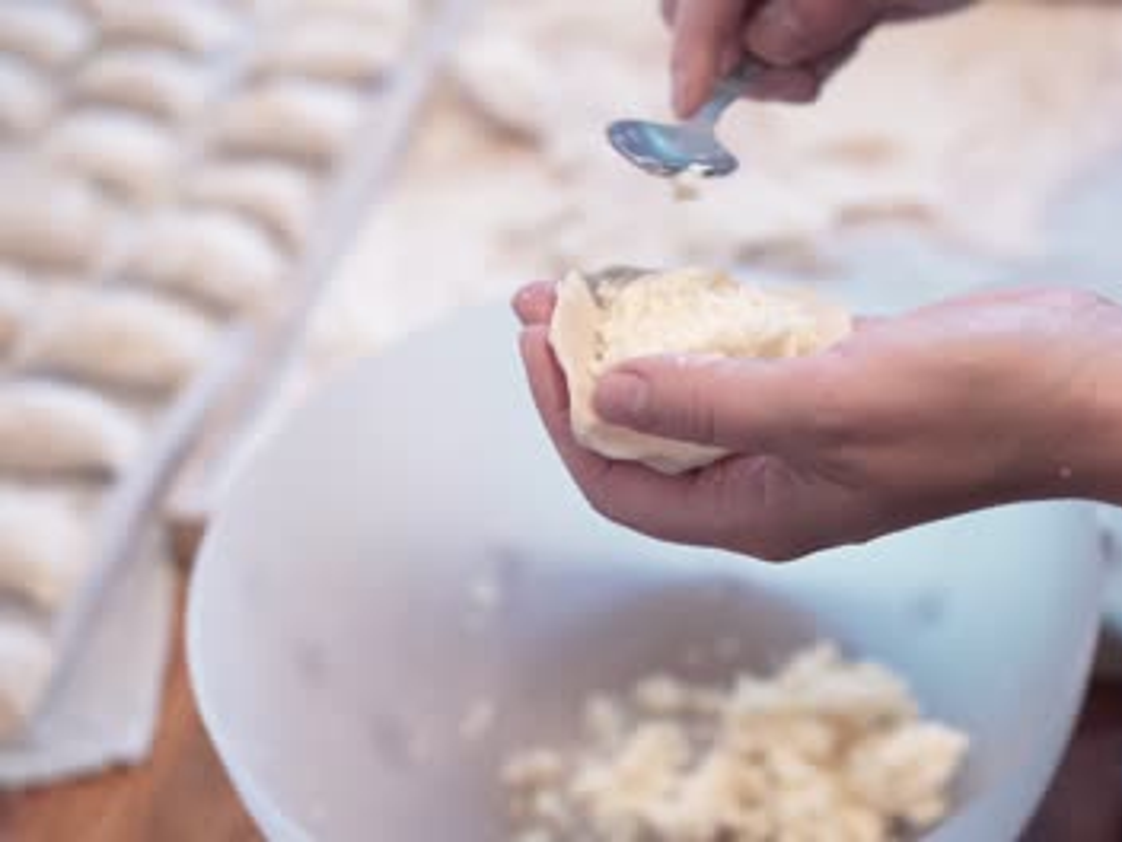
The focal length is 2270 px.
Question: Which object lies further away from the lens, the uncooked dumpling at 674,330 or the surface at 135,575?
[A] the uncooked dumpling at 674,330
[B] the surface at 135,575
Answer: [B]

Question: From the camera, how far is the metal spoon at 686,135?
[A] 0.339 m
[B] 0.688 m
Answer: [B]

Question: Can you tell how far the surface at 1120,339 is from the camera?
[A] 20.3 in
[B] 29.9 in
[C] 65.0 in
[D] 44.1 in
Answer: [A]

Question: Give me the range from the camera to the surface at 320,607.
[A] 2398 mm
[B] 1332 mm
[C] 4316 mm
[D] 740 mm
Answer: [D]

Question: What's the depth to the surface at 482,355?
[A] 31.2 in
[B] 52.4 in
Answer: [A]

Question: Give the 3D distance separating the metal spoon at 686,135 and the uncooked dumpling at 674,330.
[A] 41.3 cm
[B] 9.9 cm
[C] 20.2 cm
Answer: [B]

